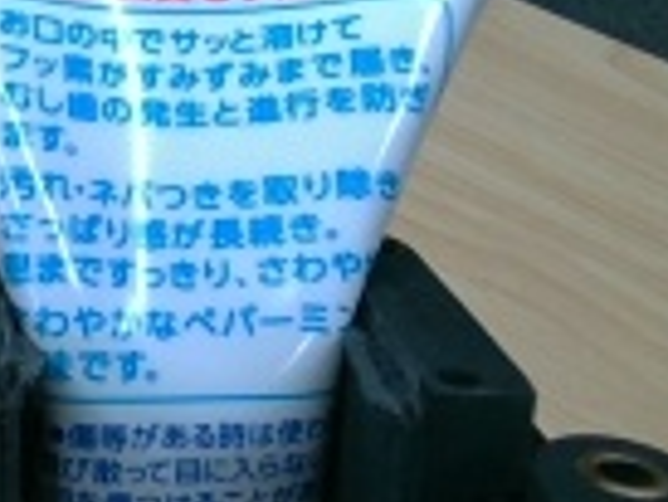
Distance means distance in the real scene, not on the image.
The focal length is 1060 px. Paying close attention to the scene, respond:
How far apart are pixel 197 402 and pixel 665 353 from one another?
0.247 metres

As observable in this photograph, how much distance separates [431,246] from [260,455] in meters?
0.240

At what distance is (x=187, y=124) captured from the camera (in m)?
0.088

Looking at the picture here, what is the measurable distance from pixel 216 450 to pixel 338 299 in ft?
0.054

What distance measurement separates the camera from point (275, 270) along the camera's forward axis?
90mm

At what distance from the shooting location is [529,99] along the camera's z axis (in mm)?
377

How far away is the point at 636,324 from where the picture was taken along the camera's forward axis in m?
0.319

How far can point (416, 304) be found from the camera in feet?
0.311

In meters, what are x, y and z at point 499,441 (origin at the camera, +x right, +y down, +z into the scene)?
(0.011, 0.014, 0.082)

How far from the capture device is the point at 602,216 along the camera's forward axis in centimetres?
34.5

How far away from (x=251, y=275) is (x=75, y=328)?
1.5 centimetres

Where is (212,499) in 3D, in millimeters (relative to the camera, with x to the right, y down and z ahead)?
(-10, 21, 88)

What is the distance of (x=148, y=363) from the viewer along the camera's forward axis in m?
0.086

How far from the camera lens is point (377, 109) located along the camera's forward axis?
0.094 m

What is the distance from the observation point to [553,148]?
36.2cm

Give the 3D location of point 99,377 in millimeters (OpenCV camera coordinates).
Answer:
(-19, 11, 86)

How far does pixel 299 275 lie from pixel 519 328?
0.745 feet
